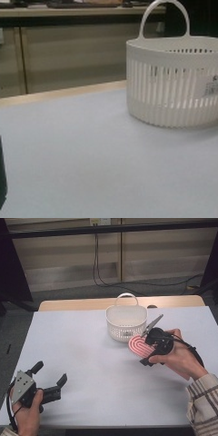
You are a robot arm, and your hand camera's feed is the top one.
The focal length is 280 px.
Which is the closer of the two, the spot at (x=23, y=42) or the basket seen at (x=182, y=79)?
the basket seen at (x=182, y=79)
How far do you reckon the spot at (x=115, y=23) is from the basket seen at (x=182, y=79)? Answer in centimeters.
139.7 cm
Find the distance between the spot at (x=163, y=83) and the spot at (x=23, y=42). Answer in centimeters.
125.9 cm
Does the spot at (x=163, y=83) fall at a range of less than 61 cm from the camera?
yep
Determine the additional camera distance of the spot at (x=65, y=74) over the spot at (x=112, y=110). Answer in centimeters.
122.3 cm
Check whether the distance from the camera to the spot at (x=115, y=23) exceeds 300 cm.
nope
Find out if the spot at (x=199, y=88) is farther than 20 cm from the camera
yep
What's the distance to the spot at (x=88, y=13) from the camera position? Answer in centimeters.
152.3 cm
